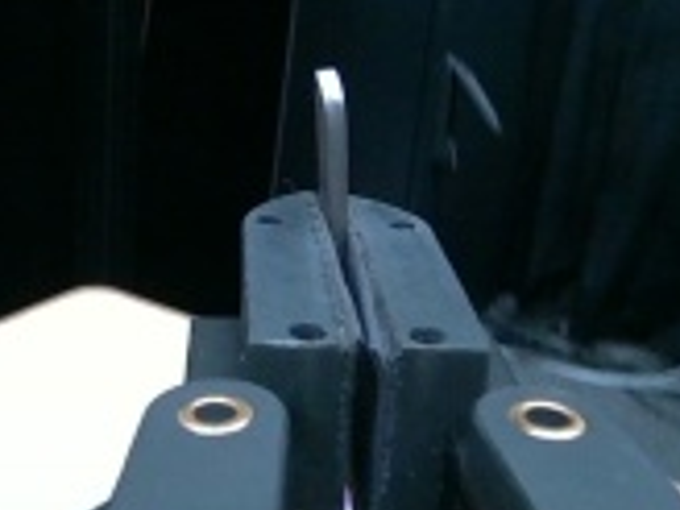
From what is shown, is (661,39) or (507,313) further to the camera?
(507,313)

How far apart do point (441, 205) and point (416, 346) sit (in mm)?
1645

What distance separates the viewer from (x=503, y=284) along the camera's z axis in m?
2.251

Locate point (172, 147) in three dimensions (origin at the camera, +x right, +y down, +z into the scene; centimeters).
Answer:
(-30.0, -19.2, 157.5)

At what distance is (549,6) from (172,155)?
3.127 ft

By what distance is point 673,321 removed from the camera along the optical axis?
2.096 metres

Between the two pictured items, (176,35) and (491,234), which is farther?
(491,234)

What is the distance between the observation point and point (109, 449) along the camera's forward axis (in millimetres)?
503

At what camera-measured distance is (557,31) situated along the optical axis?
6.722 ft

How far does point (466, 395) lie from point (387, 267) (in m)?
0.017

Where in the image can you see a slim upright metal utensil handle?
(329, 138)

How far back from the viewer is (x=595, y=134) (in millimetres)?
2099

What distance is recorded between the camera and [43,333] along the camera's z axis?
0.628 meters

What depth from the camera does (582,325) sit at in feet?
7.192

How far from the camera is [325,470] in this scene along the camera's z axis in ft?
0.266

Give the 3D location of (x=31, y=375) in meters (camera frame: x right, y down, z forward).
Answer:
(-0.199, 0.077, 0.568)

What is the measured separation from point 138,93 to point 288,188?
311 mm

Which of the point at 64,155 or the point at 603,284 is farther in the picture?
the point at 603,284
